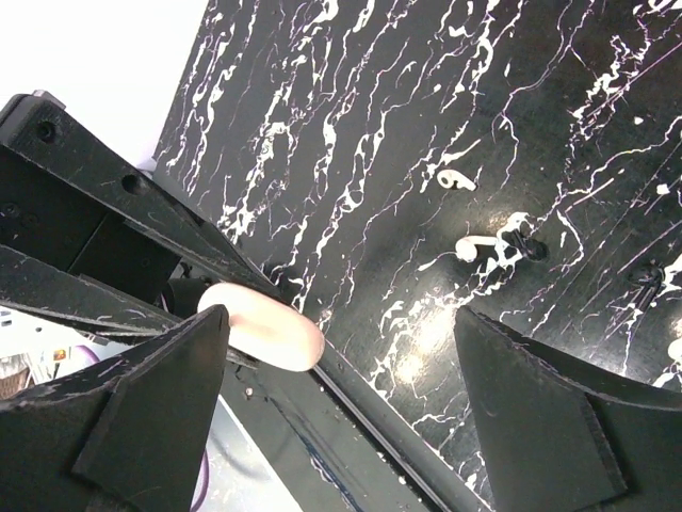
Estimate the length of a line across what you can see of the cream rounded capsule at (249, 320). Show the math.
Real size ≈ 5.3 cm
Opposite edges: (202, 298), (321, 356)
Size in the image = sqrt((321 - 202)^2 + (356 - 298)^2) = 132 px
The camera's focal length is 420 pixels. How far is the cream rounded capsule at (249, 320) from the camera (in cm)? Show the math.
Depth = focal length * real size / size in the image = 420 * 5.3 / 132 = 16.9 cm
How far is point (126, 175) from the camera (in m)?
0.17
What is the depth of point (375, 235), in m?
0.39
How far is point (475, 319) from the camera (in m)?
0.13
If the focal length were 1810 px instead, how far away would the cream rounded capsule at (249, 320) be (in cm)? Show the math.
Depth = focal length * real size / size in the image = 1810 * 5.3 / 132 = 72.7 cm
